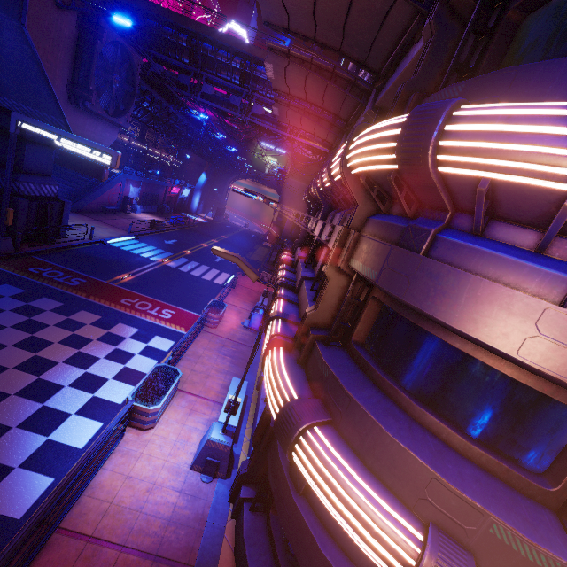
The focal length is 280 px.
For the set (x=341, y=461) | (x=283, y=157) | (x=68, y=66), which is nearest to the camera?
(x=341, y=461)

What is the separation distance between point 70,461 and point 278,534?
556 cm

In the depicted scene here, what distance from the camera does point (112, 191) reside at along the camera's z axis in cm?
3253

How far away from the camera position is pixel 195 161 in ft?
197

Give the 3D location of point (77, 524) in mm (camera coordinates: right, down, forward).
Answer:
(-4379, 5133, 6027)

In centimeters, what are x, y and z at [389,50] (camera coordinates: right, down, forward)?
(290, -636, 776)

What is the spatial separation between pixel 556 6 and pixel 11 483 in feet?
42.8

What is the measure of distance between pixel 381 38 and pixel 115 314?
50.0ft

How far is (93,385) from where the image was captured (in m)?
9.73

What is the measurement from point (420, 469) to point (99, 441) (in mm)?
6815

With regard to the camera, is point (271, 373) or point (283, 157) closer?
point (271, 373)

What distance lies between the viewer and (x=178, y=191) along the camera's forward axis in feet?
165

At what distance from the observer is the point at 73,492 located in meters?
6.54

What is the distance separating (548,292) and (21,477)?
10.6 m

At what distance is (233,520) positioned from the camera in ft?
23.6

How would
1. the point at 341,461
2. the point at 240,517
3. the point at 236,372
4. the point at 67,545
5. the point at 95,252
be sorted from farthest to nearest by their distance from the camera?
the point at 95,252
the point at 236,372
the point at 240,517
the point at 67,545
the point at 341,461

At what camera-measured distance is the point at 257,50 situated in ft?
79.0

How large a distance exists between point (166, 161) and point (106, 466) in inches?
2283

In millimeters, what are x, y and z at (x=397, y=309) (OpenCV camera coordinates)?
(1865, 428, 4645)

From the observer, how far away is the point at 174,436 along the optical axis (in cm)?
882

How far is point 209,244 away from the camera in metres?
37.5

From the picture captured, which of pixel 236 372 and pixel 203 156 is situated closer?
pixel 236 372

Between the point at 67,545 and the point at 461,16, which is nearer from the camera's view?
the point at 461,16
